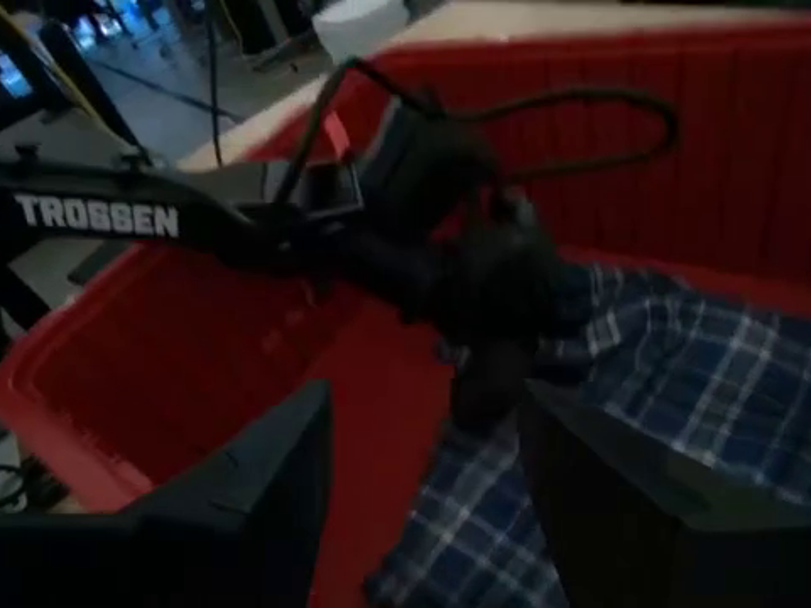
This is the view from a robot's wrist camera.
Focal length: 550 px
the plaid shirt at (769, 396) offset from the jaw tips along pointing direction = 21 cm
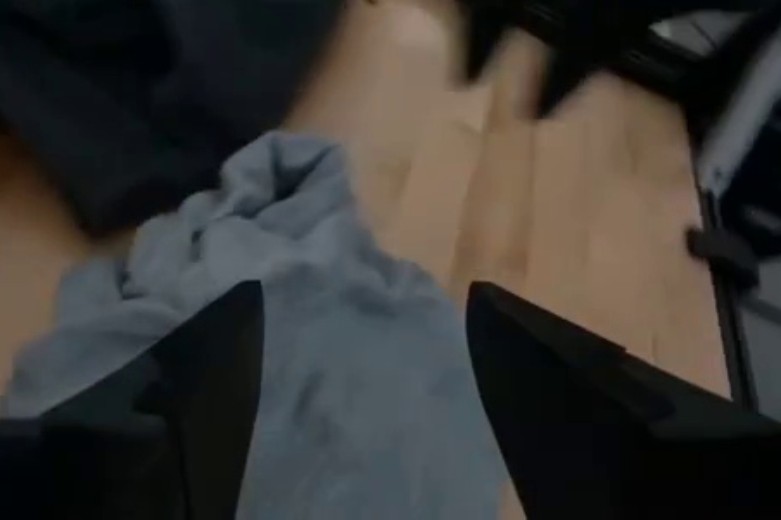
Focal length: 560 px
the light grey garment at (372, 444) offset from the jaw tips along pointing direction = 11 cm
